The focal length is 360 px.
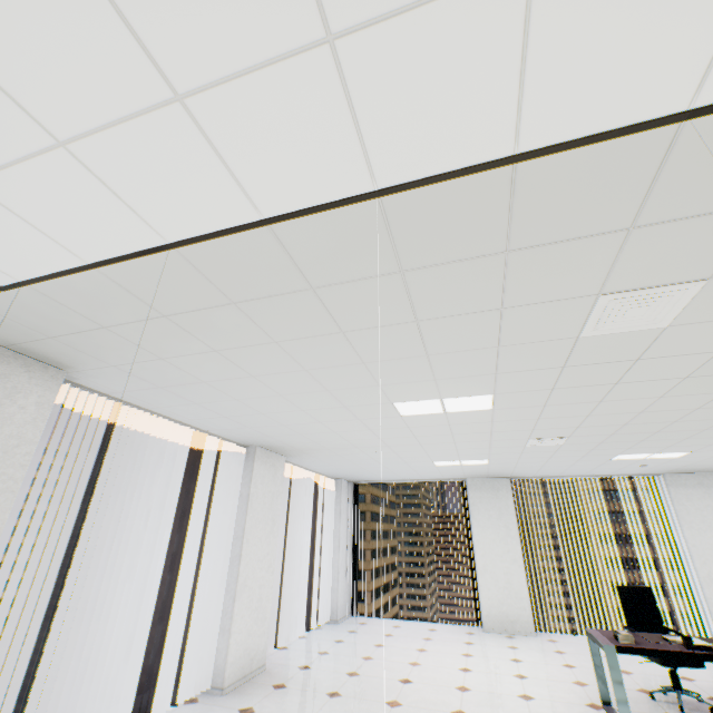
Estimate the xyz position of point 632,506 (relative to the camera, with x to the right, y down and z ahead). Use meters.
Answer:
(46.50, 25.27, 60.12)

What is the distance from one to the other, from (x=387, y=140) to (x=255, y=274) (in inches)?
37.5

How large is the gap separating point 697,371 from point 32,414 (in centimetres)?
528

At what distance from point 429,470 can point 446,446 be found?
2450 millimetres

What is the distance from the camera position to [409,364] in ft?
9.29

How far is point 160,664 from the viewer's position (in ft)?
15.2

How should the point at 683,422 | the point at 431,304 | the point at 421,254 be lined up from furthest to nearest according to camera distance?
the point at 683,422 > the point at 431,304 > the point at 421,254

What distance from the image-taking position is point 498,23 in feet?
3.05

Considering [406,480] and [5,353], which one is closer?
[5,353]

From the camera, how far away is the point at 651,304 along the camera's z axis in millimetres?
2041

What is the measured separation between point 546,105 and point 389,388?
2.46 metres

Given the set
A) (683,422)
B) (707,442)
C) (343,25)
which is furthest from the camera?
(707,442)

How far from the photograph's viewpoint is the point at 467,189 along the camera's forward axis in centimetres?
138

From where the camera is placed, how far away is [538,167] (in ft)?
4.24

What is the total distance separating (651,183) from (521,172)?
50cm

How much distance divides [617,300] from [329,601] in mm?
8564

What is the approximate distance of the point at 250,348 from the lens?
2.61 m

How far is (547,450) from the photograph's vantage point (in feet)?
18.5

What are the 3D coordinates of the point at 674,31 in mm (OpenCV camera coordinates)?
(837, -854, 938)

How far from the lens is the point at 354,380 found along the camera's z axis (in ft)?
10.3

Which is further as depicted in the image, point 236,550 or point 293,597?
point 293,597

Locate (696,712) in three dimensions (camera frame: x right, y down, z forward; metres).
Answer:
(3.91, 4.09, 4.10)

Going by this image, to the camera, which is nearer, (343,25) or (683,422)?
(343,25)
